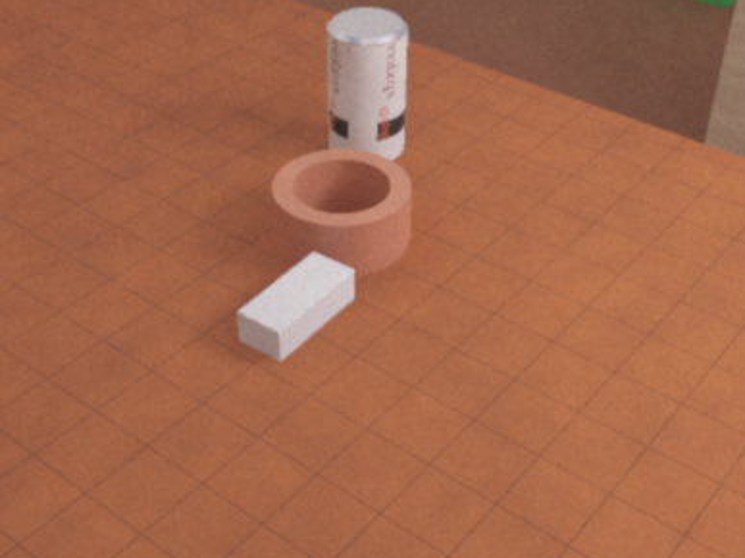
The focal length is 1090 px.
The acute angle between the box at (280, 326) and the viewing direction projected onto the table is 35 deg.
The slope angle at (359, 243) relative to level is 90 deg.
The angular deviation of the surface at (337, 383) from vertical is 90 deg.
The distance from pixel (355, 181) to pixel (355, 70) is 9.2 cm.
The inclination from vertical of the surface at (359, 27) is 89 deg.
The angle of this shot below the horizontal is 38 deg.
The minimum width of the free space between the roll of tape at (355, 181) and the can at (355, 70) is 4.6 cm.
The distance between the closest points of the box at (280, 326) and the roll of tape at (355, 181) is 0.7 cm.
